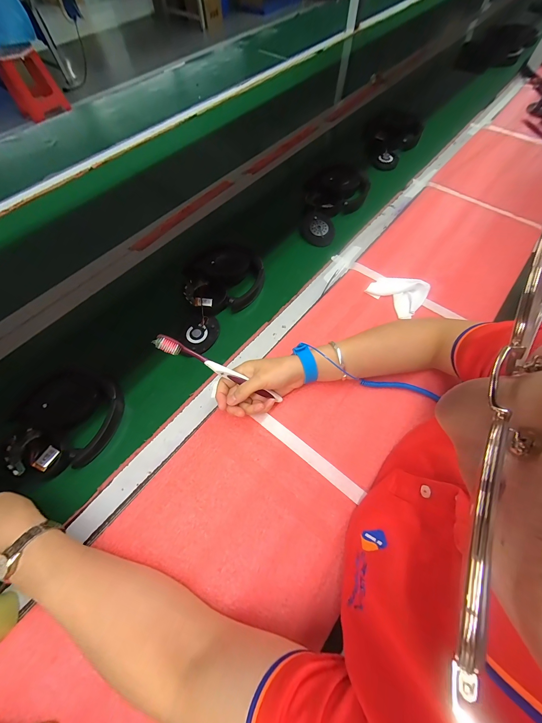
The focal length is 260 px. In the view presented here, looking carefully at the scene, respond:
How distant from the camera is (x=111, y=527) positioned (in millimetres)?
329

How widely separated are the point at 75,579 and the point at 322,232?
65.4cm

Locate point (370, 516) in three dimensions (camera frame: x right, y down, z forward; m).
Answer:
(0.109, 0.171, 0.286)

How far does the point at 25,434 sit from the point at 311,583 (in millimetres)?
432

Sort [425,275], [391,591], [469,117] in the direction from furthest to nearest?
1. [469,117]
2. [425,275]
3. [391,591]

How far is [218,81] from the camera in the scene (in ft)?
3.02

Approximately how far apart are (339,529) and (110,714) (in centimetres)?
29.3

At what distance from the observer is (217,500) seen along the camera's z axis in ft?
1.11

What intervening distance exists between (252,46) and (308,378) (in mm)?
1335

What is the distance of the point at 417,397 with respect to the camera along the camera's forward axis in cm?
39.7

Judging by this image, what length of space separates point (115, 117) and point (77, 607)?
1.28 m

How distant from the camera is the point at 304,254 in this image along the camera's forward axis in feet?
1.80

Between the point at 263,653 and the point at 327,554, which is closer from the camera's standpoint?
the point at 263,653

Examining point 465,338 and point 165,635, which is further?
point 465,338

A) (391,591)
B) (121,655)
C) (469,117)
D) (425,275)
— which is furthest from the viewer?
(469,117)

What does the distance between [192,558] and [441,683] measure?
25.7 centimetres

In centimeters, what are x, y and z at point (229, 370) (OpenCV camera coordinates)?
(-5.6, 1.2, 35.2)

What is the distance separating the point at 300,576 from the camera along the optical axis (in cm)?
30.5

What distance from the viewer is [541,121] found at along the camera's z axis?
0.70m

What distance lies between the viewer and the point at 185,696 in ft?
0.70

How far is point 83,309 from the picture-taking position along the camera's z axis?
717mm

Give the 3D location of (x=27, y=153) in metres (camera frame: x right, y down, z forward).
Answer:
(-0.711, -0.606, 0.758)

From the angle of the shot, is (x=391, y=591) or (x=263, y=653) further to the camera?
(x=263, y=653)
